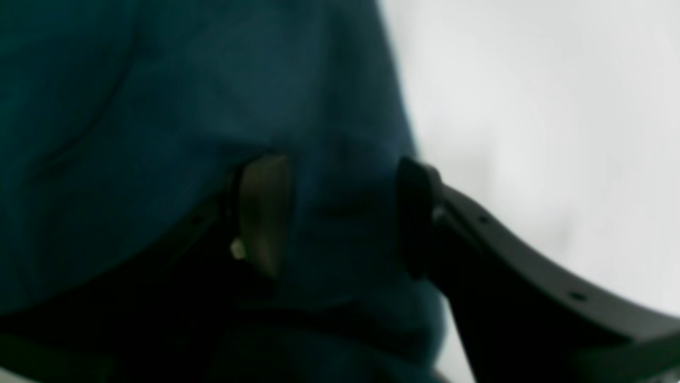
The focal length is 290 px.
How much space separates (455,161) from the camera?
129 mm

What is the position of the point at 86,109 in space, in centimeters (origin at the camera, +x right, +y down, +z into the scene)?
(-10.4, -3.3, 11.8)

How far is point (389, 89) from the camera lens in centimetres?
11.8

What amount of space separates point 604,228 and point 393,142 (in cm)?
10.1

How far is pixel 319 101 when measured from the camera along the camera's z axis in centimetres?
11.8

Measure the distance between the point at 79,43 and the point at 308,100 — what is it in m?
0.097

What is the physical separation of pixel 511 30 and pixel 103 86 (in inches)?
7.19

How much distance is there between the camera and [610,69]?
0.134m

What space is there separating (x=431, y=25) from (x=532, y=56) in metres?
0.049

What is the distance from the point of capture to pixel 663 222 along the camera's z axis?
4.93 inches

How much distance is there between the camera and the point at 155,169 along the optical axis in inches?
4.67

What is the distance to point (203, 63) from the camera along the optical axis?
121mm

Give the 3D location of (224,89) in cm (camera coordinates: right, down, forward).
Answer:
(-4.8, -4.3, 12.1)

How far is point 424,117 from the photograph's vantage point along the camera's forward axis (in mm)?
132

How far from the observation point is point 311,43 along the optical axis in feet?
0.392

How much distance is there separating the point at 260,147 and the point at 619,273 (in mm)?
161

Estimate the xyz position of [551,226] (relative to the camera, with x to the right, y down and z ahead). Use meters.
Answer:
(0.091, 0.015, 0.125)

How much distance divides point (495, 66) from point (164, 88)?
0.146m
